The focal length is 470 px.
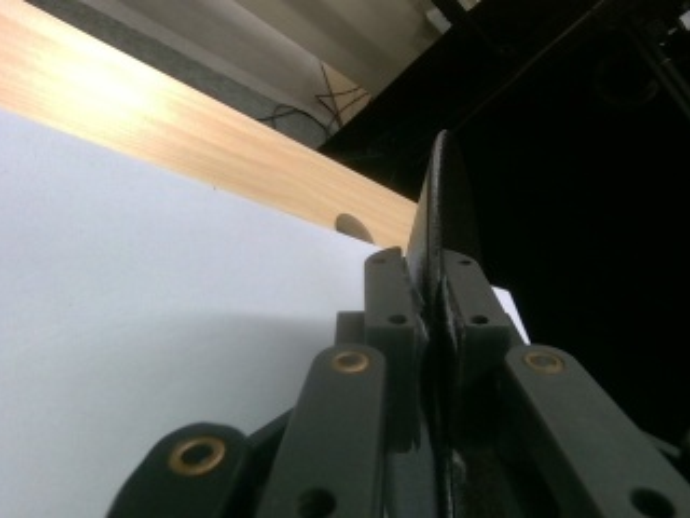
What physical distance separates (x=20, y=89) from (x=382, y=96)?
48.95 inches

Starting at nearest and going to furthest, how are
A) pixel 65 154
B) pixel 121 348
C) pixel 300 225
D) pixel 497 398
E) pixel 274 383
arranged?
pixel 497 398, pixel 121 348, pixel 65 154, pixel 274 383, pixel 300 225

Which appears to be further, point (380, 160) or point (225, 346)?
point (380, 160)

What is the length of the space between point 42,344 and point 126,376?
3.0cm

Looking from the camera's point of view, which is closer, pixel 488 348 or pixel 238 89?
pixel 488 348

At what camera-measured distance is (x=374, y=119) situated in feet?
4.68

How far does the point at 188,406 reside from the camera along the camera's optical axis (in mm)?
192

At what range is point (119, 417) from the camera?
0.17m

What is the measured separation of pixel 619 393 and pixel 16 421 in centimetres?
115.4

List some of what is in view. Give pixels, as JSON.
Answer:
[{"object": "plate", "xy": [443, 203]}]

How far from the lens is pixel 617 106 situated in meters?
1.13

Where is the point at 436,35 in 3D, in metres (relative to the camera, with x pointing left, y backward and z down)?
(-0.319, -1.602, -0.774)

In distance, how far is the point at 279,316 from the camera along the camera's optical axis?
0.25 metres

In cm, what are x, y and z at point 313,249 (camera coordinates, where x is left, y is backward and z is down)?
(2.0, -30.4, -0.6)

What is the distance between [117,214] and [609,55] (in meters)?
1.32

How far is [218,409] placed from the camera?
0.661ft

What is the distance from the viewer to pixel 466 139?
1.41 meters

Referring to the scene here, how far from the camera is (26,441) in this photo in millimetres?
149
